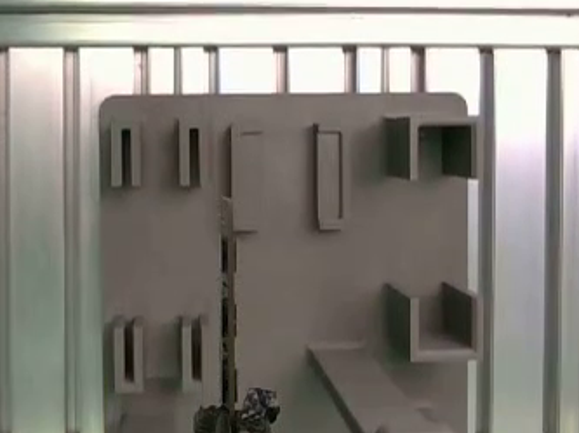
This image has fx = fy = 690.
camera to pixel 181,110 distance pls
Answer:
38 centimetres
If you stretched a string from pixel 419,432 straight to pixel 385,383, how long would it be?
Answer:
8 centimetres
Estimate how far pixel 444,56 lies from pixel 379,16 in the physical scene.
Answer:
4 centimetres
